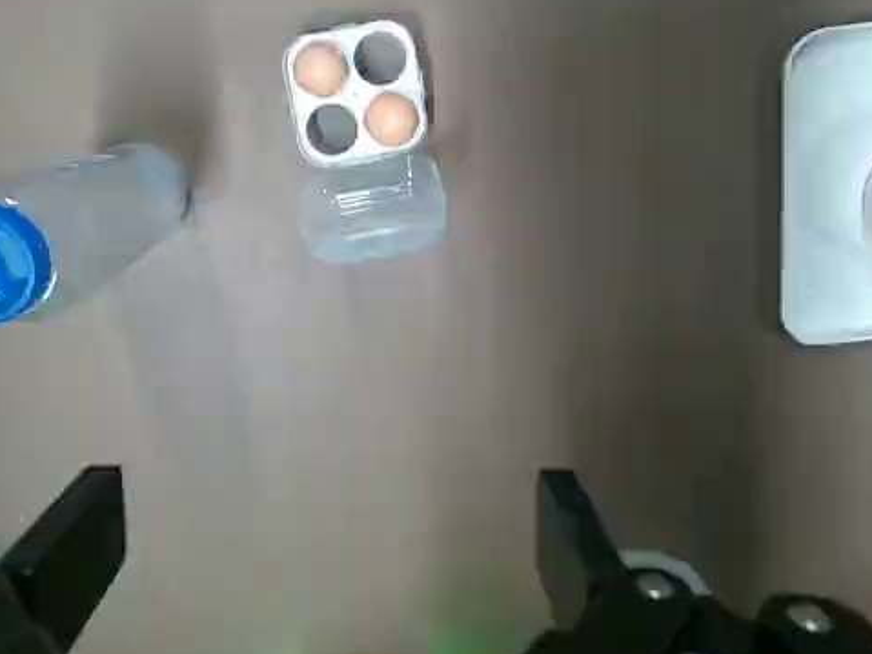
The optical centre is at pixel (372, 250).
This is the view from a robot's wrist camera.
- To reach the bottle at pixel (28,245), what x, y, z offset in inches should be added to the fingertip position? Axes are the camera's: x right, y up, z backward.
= (-6.6, 2.1, -8.1)
